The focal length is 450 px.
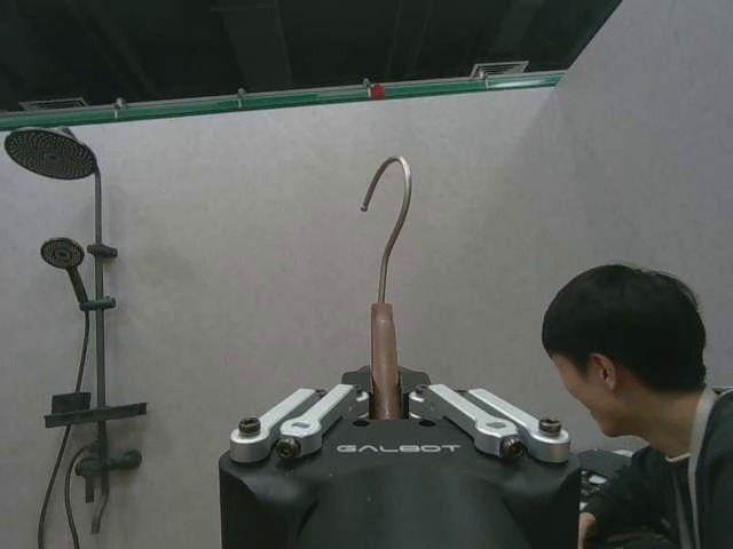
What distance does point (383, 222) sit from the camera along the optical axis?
5.578 feet

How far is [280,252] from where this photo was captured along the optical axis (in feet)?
5.427

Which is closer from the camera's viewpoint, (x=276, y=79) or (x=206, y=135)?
(x=206, y=135)

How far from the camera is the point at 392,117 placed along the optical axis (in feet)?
5.863

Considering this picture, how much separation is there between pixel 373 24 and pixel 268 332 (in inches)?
133.97

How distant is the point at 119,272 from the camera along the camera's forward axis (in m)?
1.606

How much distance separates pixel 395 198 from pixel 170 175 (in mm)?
856

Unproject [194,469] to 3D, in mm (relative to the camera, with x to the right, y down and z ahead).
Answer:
(-561, 648, 1492)

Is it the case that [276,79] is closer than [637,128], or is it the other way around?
[637,128]

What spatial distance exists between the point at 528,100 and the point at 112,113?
3.050 meters

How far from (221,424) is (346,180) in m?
0.995

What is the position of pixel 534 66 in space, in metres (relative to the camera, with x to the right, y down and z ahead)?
(1.753, -2.135, 4.514)

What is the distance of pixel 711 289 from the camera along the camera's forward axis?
121.9 cm

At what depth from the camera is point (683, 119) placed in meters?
1.247

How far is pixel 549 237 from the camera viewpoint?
172.9 centimetres

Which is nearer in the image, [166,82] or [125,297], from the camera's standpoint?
[125,297]

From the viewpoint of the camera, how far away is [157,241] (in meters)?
1.635
